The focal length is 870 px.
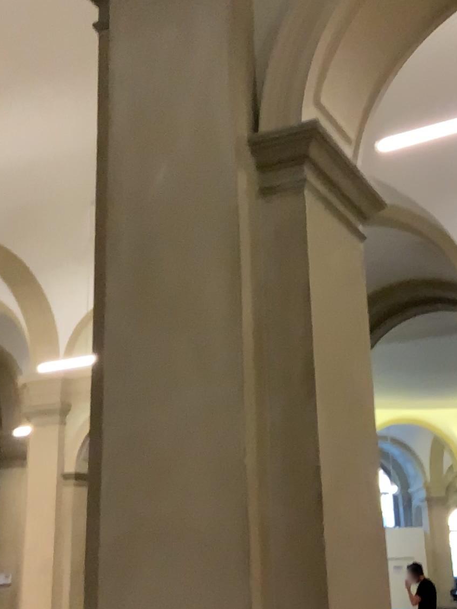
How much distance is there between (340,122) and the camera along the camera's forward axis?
3454 mm

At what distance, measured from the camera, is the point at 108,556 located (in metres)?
2.83

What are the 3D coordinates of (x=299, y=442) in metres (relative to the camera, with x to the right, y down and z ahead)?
(0.23, 0.45, 2.83)

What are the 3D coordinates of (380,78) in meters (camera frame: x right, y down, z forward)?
(0.67, -0.99, 3.78)

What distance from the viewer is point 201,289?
290 centimetres

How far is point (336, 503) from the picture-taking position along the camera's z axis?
2.75 metres

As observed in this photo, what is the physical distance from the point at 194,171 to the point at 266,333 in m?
0.62

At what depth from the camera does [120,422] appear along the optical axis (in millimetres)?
2945

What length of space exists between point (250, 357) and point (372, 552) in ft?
2.41

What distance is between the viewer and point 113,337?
309 cm

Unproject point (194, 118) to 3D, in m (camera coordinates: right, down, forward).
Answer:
(-0.12, -0.66, 3.10)

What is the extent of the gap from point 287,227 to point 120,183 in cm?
65

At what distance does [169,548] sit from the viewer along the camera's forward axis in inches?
107

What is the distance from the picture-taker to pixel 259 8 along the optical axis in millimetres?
3323

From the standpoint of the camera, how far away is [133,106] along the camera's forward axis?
327 centimetres
